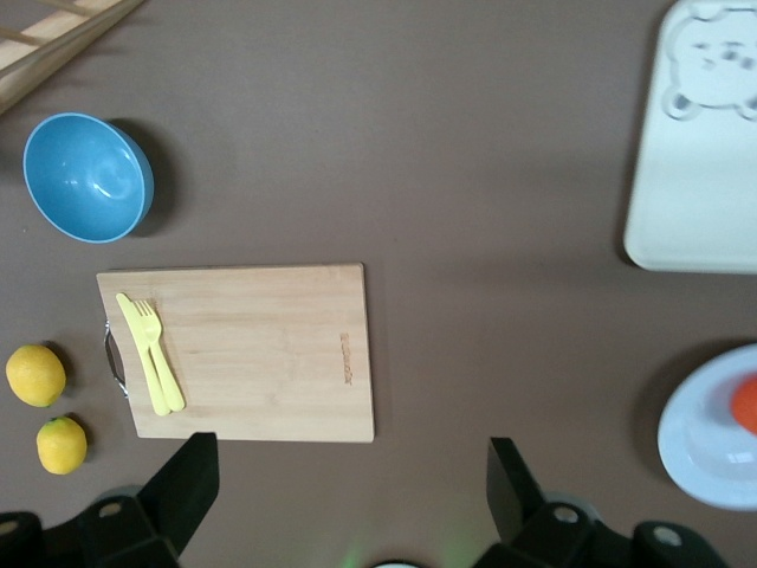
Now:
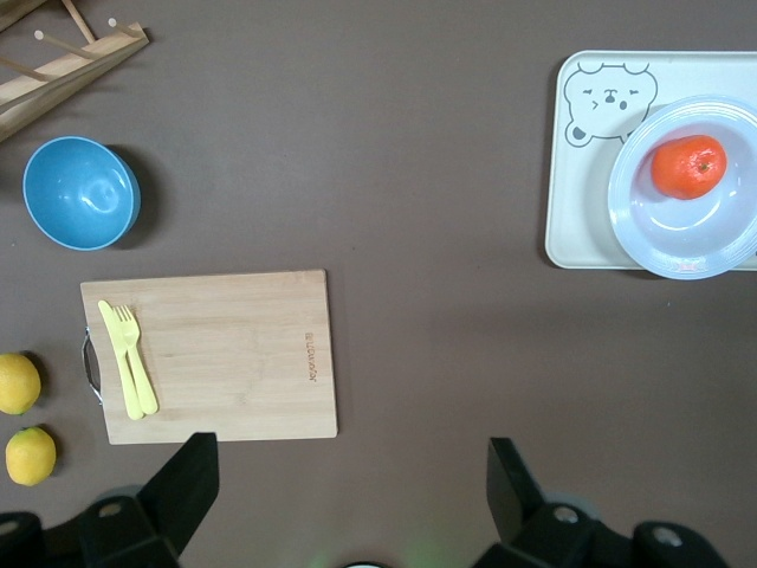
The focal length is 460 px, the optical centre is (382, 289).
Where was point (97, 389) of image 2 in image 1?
[122, 383]
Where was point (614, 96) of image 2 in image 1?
[734, 51]
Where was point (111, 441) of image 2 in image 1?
[140, 435]
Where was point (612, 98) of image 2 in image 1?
[731, 54]
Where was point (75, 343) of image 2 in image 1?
[96, 335]
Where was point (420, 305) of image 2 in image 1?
[470, 306]
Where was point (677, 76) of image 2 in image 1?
out of view
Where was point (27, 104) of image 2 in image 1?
[21, 73]
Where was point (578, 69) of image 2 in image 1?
[690, 15]
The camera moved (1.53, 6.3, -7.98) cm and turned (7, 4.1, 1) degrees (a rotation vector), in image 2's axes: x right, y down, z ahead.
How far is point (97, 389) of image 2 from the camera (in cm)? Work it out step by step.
Match in image 1: (122, 383)
Lens distortion: small
Corrected for the turn = (122, 383) rotated by (-7, -4.1, -1) degrees = (69, 454)
Parallax in y = 454 - 389 = 65 px
Pixels from centre = 454 - 289 = 165 px
Depth = (focal length * move down - pixels from centre * move ahead) / parallax = (460 * 6.3 - 165 * (-7.98)) / 65 = (2898 - (-1316.7)) / 65 = 4214.7 / 65 = 64.8 cm
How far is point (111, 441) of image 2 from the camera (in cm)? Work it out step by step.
Match in image 1: (140, 435)
Lens distortion: small
Corrected for the turn = (140, 435) rotated by (-7, -4.1, -1) degrees = (86, 513)
Parallax in y = 513 - 441 = 72 px
Pixels from centre = 513 - 289 = 224 px
Depth = (focal length * move down - pixels from centre * move ahead) / parallax = (460 * 6.3 - 224 * (-7.98)) / 72 = (2898 - (-1787.52)) / 72 = 4685.52 / 72 = 65.1 cm
